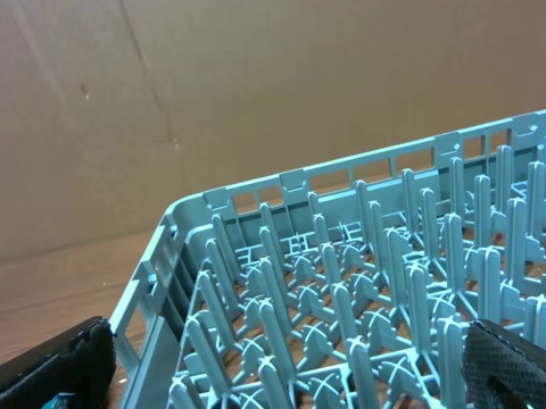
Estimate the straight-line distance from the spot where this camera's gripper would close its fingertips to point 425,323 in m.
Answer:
0.202

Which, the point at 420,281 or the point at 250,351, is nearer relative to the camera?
the point at 420,281

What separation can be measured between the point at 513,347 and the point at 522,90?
620 millimetres

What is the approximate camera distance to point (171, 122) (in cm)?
57.6

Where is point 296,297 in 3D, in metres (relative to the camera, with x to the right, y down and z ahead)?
(0.024, 0.096, 0.381)

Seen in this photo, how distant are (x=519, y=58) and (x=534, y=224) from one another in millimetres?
316

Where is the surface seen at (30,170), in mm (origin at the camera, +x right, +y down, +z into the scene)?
(-393, -54, 610)

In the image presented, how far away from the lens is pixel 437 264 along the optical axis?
0.368m

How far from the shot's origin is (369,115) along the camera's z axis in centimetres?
57.1

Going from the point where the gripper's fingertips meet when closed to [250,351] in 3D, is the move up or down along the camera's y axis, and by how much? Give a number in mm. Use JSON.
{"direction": "down", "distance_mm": 88}

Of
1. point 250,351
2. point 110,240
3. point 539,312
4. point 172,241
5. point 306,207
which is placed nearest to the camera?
point 539,312

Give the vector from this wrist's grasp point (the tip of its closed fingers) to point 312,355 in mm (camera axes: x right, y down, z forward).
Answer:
(29, 90, 209)

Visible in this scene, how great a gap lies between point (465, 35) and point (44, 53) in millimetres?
606

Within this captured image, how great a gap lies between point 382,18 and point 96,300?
547 mm

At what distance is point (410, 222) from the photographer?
1.375 feet

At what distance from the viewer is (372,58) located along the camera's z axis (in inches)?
21.09

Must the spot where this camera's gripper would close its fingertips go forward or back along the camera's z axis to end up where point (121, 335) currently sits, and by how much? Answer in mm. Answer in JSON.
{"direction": "forward", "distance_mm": 164}

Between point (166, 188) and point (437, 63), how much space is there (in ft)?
1.535

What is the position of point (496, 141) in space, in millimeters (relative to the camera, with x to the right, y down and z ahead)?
(275, -78, 440)

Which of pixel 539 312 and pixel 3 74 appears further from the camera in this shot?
pixel 3 74

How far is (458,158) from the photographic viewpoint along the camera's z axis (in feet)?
1.341

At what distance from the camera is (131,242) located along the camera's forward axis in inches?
24.33

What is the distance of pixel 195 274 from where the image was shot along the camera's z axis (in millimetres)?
438

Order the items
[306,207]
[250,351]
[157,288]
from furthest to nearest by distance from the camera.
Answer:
[306,207]
[157,288]
[250,351]

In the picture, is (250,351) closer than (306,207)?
Yes

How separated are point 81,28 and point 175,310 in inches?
16.55

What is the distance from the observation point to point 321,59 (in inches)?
21.15
